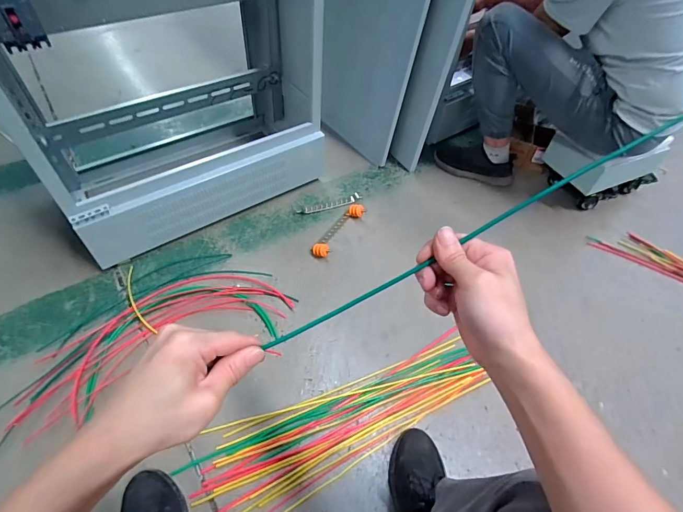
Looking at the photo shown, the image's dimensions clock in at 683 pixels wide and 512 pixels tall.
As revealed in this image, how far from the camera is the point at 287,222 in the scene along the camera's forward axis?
1163mm

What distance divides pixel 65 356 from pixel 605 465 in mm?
1005

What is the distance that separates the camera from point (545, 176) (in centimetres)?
130.7

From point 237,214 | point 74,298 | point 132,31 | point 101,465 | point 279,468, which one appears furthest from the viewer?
point 132,31

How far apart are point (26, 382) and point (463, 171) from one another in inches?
53.41

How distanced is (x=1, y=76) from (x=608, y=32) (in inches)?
52.31

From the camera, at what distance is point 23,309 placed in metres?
0.923

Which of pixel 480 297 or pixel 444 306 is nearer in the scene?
pixel 480 297

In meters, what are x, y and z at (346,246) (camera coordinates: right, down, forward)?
(0.016, -0.028, 1.132)

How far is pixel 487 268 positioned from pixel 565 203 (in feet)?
3.773

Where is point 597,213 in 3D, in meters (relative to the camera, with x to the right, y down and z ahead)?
(0.836, -0.139, 1.257)

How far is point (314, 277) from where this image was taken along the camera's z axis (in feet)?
3.456

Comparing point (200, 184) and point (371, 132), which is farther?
point (371, 132)

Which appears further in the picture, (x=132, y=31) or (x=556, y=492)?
(x=132, y=31)

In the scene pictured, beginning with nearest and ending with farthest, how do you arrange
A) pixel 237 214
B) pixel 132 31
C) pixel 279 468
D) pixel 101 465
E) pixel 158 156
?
1. pixel 101 465
2. pixel 279 468
3. pixel 237 214
4. pixel 158 156
5. pixel 132 31

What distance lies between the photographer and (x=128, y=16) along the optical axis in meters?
0.851

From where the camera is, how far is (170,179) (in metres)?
1.005

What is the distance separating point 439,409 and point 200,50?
6.403 ft

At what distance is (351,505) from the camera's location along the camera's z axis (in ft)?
2.391

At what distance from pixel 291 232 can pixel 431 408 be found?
0.609 meters

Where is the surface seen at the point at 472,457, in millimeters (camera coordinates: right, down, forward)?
(266, 412, 785)

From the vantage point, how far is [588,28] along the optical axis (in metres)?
0.923

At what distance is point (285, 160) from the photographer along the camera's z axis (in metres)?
1.151
